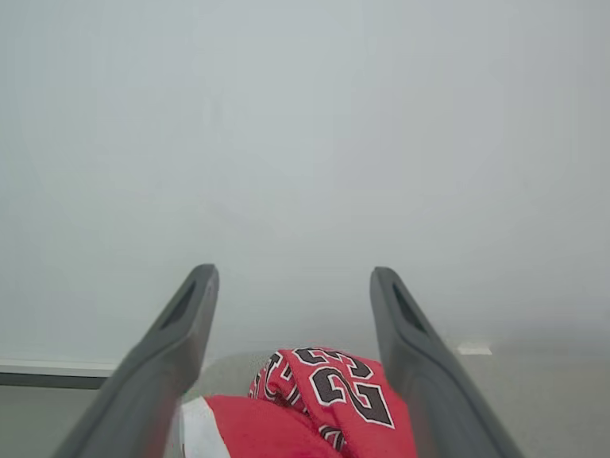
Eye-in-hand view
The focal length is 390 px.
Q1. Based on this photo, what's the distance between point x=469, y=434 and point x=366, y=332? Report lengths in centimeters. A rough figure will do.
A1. Around 78 centimeters

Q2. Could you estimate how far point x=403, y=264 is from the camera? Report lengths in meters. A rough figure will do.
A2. Around 0.74 meters

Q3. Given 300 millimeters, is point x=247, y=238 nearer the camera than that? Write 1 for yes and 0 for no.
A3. 0

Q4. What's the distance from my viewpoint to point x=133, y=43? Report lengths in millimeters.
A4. Around 532 millimeters

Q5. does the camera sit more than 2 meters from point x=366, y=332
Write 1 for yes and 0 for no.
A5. 0

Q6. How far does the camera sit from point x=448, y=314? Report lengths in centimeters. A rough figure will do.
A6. Around 81 centimeters

